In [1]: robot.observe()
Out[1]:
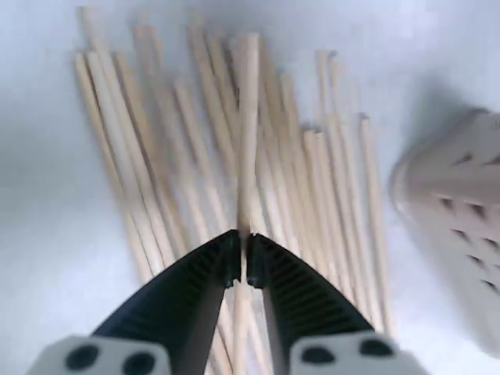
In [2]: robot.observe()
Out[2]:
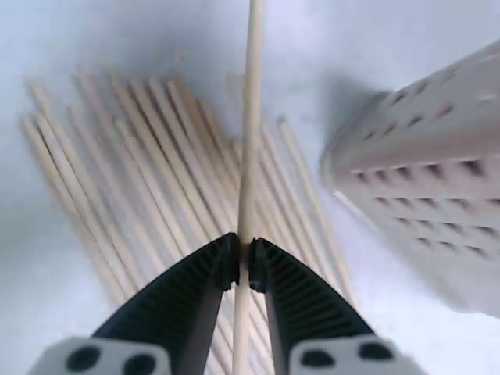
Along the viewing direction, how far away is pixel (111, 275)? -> It's 6.5 inches away.
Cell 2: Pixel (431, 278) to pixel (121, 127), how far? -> About 7.5 inches apart.
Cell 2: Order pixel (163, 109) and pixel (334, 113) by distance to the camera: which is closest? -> Pretty sure it's pixel (163, 109).
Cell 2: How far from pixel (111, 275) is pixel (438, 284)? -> My estimate is 7.2 inches.
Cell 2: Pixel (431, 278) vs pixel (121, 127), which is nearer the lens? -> Pixel (121, 127) is closer to the camera.
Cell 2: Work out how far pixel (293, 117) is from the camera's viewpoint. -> Maybe 7.3 inches.
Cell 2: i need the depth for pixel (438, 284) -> Around 8.3 inches.
